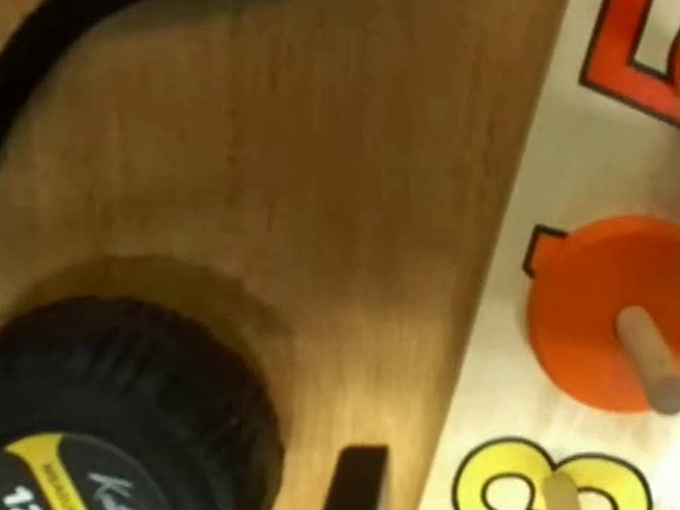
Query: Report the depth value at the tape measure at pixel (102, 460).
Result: 18.8 cm
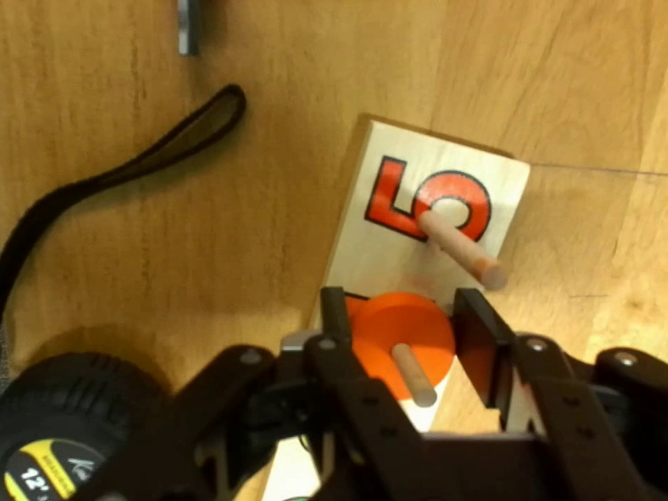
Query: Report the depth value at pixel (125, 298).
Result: 18.2 cm
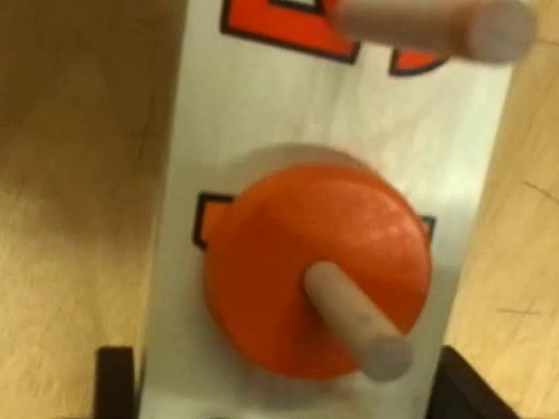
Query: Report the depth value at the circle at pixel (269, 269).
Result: 14.2 cm
